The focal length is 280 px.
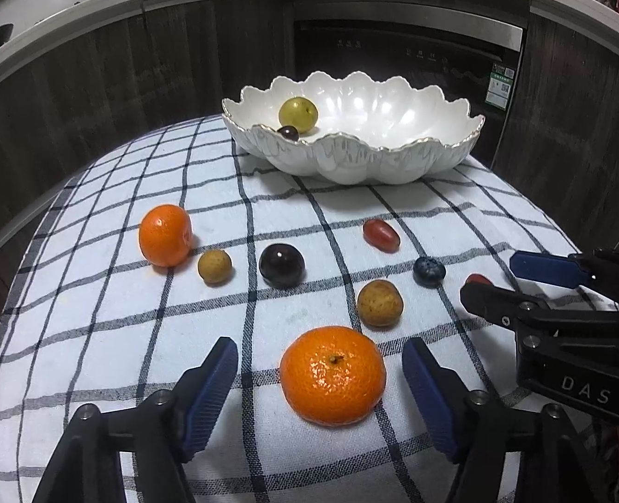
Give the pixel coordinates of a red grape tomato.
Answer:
(479,280)

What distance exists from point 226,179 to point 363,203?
0.467ft

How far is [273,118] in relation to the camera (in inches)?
13.58

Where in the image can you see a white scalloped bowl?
[369,157]

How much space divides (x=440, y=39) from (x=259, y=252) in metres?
0.545

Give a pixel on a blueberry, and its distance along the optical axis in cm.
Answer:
(429, 271), 16.7 cm

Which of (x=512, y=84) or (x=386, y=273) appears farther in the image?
(x=512, y=84)

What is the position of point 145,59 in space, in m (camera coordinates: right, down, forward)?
(-0.378, -0.445, 0.458)

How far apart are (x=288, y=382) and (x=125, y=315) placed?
0.132 m

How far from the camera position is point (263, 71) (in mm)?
698

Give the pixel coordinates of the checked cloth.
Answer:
[92,369]

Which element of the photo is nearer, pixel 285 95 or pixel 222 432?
pixel 222 432

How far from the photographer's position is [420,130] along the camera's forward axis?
332 millimetres

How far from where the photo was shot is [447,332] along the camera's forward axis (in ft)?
0.482

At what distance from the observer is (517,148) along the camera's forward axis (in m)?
0.407

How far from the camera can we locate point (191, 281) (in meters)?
0.184

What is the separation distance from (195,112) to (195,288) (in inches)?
25.34

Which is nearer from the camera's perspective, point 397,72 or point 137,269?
point 137,269

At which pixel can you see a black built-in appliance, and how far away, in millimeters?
[406, 55], 472 millimeters

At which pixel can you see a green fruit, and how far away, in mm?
[298,114], 312 mm

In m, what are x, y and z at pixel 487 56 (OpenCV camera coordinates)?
(0.317, -0.364, 0.348)

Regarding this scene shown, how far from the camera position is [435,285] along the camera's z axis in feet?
0.566

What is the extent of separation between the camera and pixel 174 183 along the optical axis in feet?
0.932
